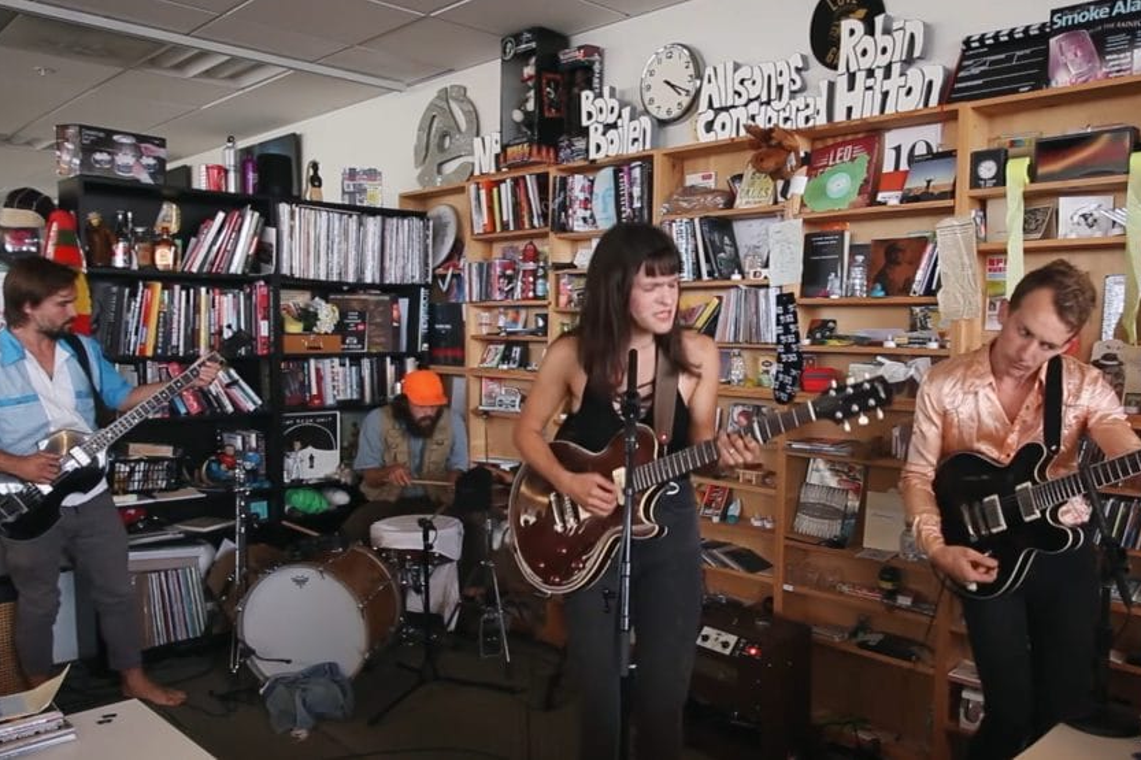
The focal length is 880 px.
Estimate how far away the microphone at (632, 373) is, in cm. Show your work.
Edges: (632, 348), (632, 392)
Real span across the line of sight ~ 9.5 cm
Span in pixels = 392 - 348 = 44 px
Depth = focal length * real span / span in pixels = 880 * 9.5 / 44 = 190.0 cm
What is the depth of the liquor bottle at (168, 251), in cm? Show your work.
Edges: (167, 230), (166, 271)
Real span across the line of sight ~ 18.7 cm
Span in pixels = sqrt((167 - 166)**2 + (271 - 230)**2) = 41 px
Depth = focal length * real span / span in pixels = 880 * 18.7 / 41 = 401.4 cm
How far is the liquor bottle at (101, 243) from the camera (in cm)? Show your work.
Edges: (97, 212), (100, 267)
Real span across the line of sight ~ 24.4 cm
Span in pixels = sqrt((100 - 97)**2 + (267 - 212)**2) = 55 px
Depth = focal length * real span / span in pixels = 880 * 24.4 / 55 = 390.4 cm
